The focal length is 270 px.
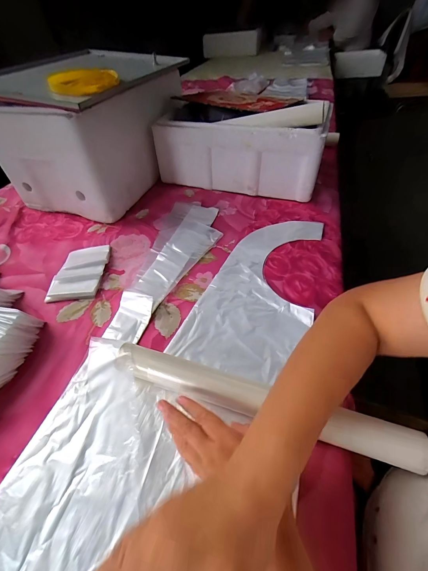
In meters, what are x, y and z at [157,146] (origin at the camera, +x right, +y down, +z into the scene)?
(-0.136, -0.333, 0.627)

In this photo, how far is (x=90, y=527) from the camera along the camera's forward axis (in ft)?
0.90

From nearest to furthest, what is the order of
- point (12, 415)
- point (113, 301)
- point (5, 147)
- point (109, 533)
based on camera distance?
point (109, 533), point (12, 415), point (113, 301), point (5, 147)

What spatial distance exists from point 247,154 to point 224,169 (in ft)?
0.22

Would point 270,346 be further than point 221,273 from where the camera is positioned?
No

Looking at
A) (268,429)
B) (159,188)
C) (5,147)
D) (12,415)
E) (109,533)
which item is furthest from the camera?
(159,188)

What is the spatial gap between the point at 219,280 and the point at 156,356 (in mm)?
182

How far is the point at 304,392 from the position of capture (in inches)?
9.44

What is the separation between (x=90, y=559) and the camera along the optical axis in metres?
0.26

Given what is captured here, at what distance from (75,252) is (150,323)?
237mm

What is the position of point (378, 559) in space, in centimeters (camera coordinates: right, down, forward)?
(15.6, 26.0, 27.3)

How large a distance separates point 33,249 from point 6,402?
32.4 cm

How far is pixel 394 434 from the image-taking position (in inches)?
11.66

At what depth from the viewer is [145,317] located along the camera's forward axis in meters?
0.43

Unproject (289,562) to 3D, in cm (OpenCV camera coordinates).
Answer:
(5.7, 20.9, 21.5)

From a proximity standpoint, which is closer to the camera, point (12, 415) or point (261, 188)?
point (12, 415)

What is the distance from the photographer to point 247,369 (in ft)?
1.22

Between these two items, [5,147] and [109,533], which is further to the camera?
[5,147]

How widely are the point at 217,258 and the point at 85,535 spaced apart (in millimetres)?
417

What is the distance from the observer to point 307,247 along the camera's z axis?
1.768 feet

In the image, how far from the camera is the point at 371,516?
305mm

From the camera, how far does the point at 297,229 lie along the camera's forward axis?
57.4cm

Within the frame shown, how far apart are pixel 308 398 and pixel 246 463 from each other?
0.07m
